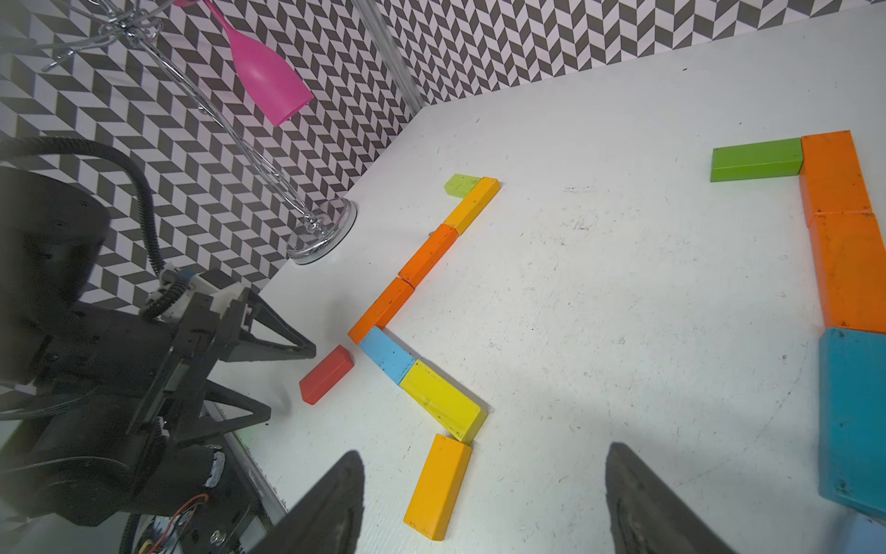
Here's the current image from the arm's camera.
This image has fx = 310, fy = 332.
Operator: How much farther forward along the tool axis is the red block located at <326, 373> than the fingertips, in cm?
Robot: 20 cm
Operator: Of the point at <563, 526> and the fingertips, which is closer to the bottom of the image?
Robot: the point at <563, 526>
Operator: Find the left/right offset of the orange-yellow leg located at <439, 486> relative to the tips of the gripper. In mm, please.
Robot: left 21 mm
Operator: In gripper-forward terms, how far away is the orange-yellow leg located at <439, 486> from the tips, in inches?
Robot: 3 in
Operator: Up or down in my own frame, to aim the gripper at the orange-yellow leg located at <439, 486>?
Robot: down
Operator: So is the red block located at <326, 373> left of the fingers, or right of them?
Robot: left
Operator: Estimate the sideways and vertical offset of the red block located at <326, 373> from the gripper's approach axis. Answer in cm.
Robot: left 15 cm, down 14 cm
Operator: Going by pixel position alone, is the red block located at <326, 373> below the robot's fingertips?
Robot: no
